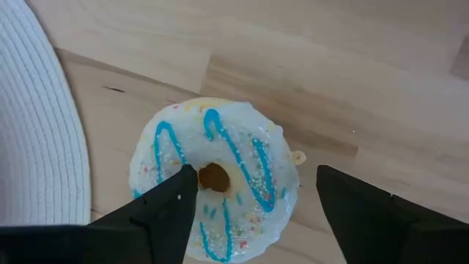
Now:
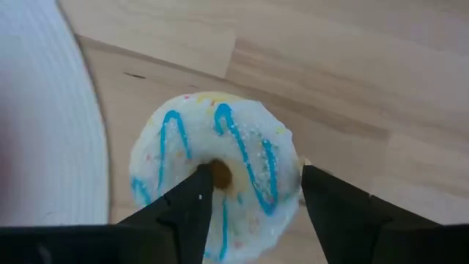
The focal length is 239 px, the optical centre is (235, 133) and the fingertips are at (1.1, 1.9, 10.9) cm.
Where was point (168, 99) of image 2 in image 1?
[157, 111]
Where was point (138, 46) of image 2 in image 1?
[116, 61]
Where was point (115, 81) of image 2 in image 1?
[95, 95]
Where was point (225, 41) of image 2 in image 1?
[199, 58]
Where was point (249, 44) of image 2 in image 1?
[223, 61]
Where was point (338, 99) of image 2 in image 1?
[310, 116]
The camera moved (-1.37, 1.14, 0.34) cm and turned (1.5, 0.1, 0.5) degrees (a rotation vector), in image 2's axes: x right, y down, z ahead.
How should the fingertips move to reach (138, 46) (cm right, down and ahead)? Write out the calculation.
Match in image 1: (116, 61)
Lens distortion: small
With the camera's turn undone = (116, 61) rotated by (-1.5, -0.1, -0.5) degrees = (116, 69)
Disparity in y = 69 - 46 = 23 px
Pixels from centre = 69 - 133 = -64 px
Depth = (focal length * move down - pixels from centre * move ahead) / disparity = (239 * 1.14 - (-64) * 0.34) / 23 = (272.46 - (-21.76)) / 23 = 294.22 / 23 = 12.8 cm
Right of the camera = (x - centre x) * depth / focal length = (138 - 235) * 12.8 / 239 = -5.2 cm
Down from the camera = (y - centre y) * depth / focal length = (46 - 133) * 12.8 / 239 = -4.7 cm
Offset = (right, down, depth) - fingertips = (-5.2, -4.7, 12.8) - (1.1, 1.9, 10.9) = (-6.3, -6.6, 1.9) cm
Is that point where the fingertips would close? no
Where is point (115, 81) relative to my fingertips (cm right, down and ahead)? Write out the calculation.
Match in image 1: (95, 95)
Lens distortion: small
With the camera's turn undone = (95, 95) rotated by (-1.5, -0.1, -0.5) degrees = (95, 103)
Disparity in y = 103 - 81 = 22 px
Pixels from centre = 103 - 133 = -30 px
Depth = (focal length * move down - pixels from centre * move ahead) / disparity = (239 * 1.14 - (-30) * 0.34) / 22 = (272.46 - (-10.2)) / 22 = 282.66 / 22 = 12.8 cm
Right of the camera = (x - centre x) * depth / focal length = (115 - 235) * 12.8 / 239 = -6.4 cm
Down from the camera = (y - centre y) * depth / focal length = (81 - 133) * 12.8 / 239 = -2.8 cm
Offset = (right, down, depth) - fingertips = (-6.4, -2.8, 12.8) - (1.1, 1.9, 10.9) = (-7.5, -4.7, 1.9) cm
Is that point where the fingertips would close? no
